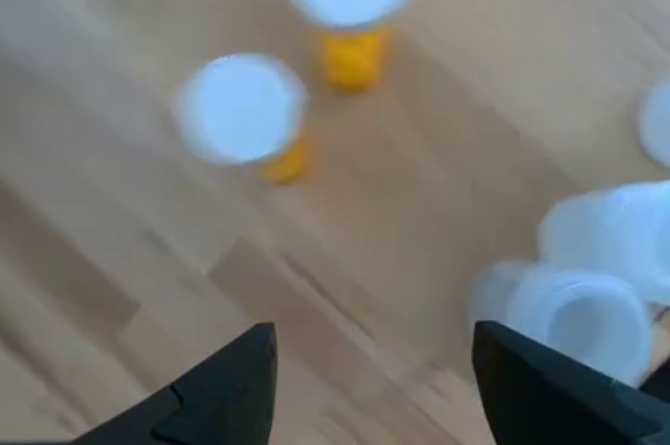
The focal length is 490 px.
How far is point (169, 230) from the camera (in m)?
0.331
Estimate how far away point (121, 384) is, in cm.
33.5
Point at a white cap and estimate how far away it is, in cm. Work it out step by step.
Pixel: (244, 93)
Edges: (243, 54), (243, 163)
Size in pixels = 163 - 54 = 109 px
Physical size ≈ 2.6 cm
Distance = focal length * physical size / size in pixels = 490 * 2.6 / 109 = 11.7 cm
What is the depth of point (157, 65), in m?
0.328
